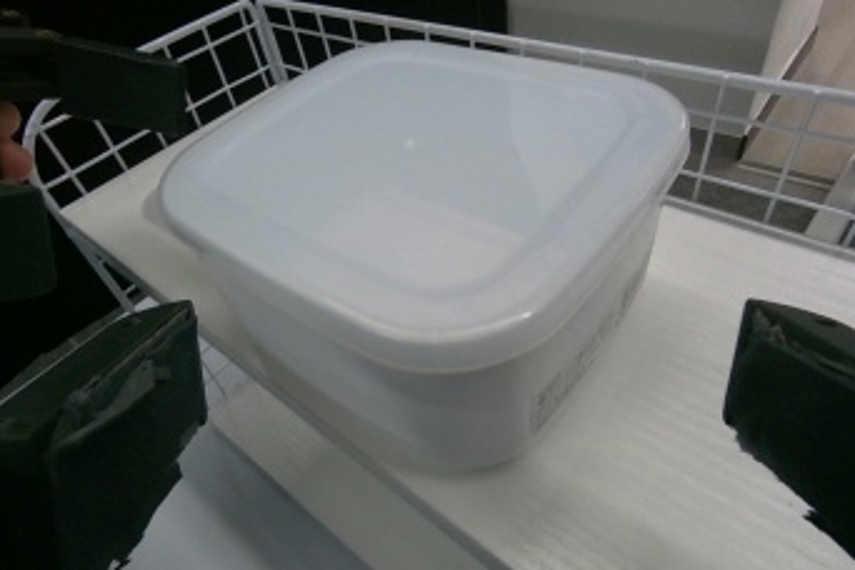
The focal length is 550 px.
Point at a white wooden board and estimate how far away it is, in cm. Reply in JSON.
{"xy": [688, 401], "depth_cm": 15.1}
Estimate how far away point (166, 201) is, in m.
0.146
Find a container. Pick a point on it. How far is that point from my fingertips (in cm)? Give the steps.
Where the fingertips would meet: at (459, 318), depth ≈ 11.2 cm
Container: at (426, 201), depth ≈ 13.0 cm
Ahead = object depth − fingertip depth = 13.0 − 11.2 = 1.8 cm
Right of the fingertips ≈ -0.7 cm
Down from the fingertips ≈ -2.7 cm
Distance = √(ahead² + right² + down²) = √(1.8² + (-0.7)² + (-2.7)²) = 3.3 cm
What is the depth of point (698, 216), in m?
0.202
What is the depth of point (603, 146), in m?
0.134
